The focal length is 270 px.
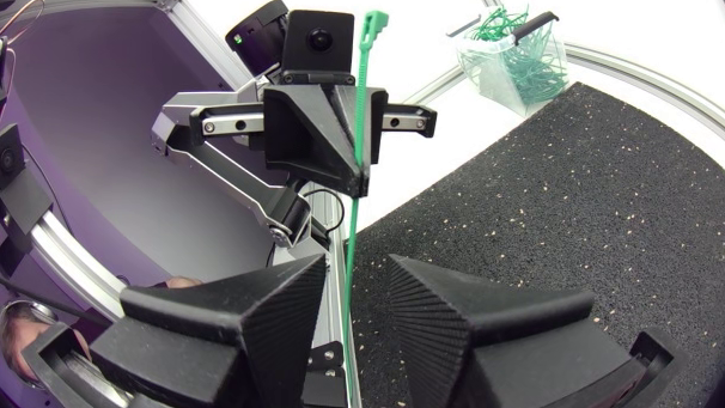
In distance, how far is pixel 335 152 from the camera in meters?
0.116

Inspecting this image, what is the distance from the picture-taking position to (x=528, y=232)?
300mm

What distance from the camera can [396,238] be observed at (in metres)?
0.449

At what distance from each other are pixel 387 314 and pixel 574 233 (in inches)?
10.63

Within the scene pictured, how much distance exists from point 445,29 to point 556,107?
43.9 cm

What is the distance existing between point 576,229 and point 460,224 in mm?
173

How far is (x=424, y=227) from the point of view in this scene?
0.427m

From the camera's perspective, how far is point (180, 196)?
1421mm

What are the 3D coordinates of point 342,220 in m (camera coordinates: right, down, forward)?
(-0.042, 0.036, 0.581)

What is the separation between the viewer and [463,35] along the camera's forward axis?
1.755ft

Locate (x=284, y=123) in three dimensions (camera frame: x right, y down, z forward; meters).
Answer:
(-0.045, -0.046, 0.147)

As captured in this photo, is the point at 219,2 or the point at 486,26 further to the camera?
the point at 219,2

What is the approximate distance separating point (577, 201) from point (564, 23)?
1.609ft

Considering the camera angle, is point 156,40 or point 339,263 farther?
point 156,40

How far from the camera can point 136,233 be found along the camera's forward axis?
3.299ft

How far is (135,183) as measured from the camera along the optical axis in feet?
3.705

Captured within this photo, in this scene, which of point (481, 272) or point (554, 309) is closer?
point (554, 309)

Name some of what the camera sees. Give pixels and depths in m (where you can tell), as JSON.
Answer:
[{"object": "tie", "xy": [361, 129]}, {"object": "bin", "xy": [513, 59], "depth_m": 0.355}]
